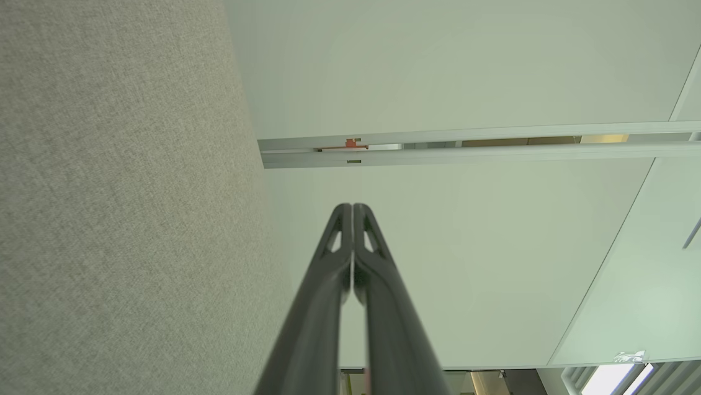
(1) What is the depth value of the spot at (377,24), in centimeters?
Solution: I'd say 60.4 centimeters.
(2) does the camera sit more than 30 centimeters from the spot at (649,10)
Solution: yes
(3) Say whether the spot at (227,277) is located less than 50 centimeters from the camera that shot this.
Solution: yes
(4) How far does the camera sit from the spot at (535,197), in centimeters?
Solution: The spot at (535,197) sits about 79.5 centimeters away.
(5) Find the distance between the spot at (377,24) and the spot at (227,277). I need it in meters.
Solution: Straight line: 0.557 meters.
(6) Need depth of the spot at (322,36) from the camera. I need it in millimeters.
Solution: It's 618 millimeters away.
